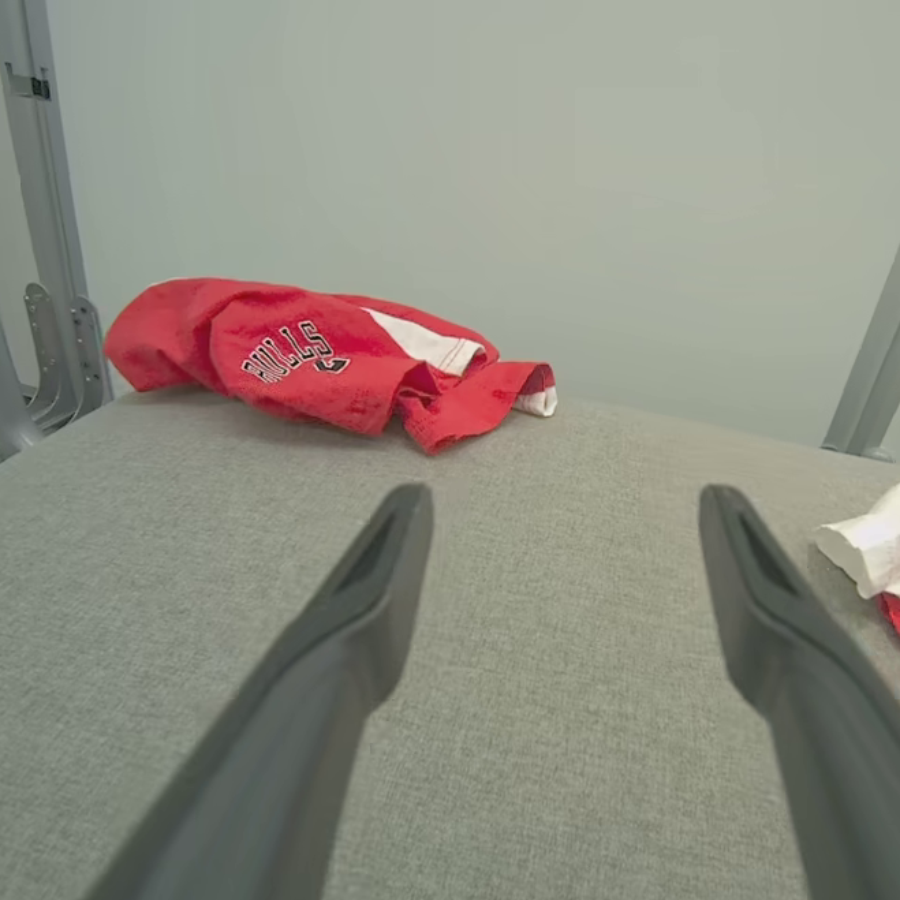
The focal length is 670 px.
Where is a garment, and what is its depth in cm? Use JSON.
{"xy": [347, 359], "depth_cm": 38.6}
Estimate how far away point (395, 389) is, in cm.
36.3
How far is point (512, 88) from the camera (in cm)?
60.8
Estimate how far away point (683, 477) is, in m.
0.402
